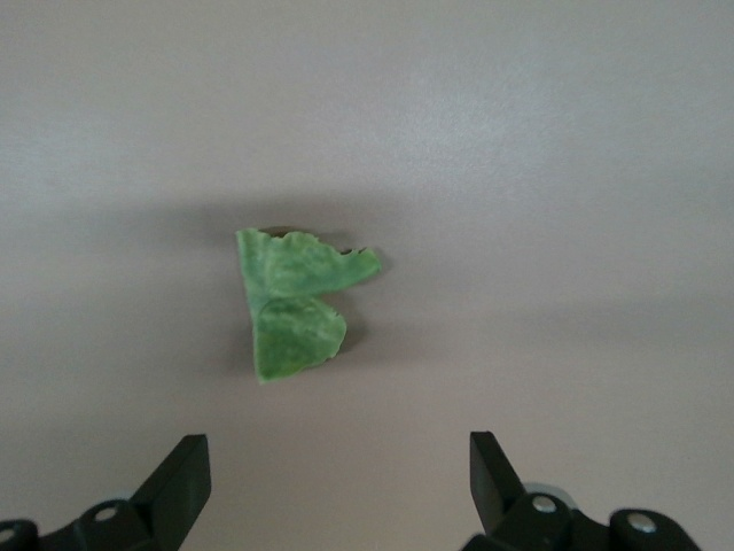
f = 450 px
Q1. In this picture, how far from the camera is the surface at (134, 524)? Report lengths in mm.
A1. 100 millimeters

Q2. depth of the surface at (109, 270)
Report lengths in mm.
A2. 304 millimeters

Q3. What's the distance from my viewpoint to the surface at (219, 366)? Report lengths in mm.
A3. 318 millimeters

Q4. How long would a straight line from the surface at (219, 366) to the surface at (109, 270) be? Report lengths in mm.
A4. 101 millimeters

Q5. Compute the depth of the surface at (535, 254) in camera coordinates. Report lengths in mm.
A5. 294 millimeters

